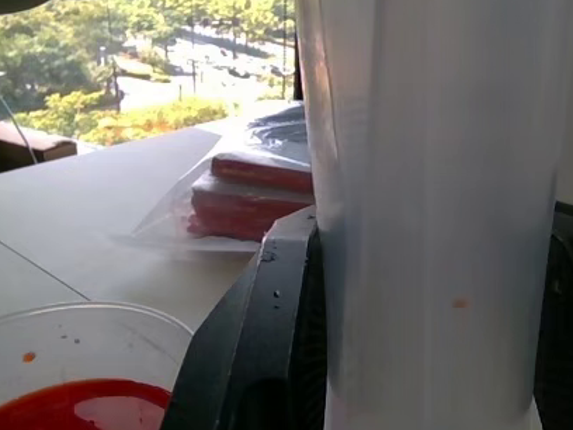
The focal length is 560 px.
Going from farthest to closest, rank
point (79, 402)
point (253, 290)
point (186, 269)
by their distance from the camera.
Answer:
1. point (186, 269)
2. point (79, 402)
3. point (253, 290)

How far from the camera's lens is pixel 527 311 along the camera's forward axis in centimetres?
7.5

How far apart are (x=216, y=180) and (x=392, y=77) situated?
0.42m

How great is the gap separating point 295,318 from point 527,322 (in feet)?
0.11

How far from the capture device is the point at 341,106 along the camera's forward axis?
2.81 inches

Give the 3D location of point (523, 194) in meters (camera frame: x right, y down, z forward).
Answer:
(0.031, -0.003, 0.069)

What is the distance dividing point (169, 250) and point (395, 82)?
418 mm

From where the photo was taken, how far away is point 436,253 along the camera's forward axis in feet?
0.23

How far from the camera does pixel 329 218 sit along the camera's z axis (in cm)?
8.0

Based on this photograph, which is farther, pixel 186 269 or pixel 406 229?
pixel 186 269

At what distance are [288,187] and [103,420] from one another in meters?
0.28

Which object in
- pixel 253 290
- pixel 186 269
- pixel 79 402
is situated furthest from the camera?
pixel 186 269

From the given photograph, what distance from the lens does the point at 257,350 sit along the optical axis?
0.06 m

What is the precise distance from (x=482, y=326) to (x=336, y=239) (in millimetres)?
23

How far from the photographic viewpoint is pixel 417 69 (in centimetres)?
6.5

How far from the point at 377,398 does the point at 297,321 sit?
2.5 centimetres

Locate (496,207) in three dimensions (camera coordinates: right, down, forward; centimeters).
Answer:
(2.7, -0.1, 6.9)

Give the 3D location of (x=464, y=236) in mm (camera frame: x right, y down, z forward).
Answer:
(23, 3, 70)

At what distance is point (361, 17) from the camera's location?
66 millimetres

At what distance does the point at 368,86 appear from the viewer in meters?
0.07

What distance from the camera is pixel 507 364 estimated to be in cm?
7.7

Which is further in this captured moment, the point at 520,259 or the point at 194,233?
the point at 194,233

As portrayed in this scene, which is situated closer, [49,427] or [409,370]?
[409,370]
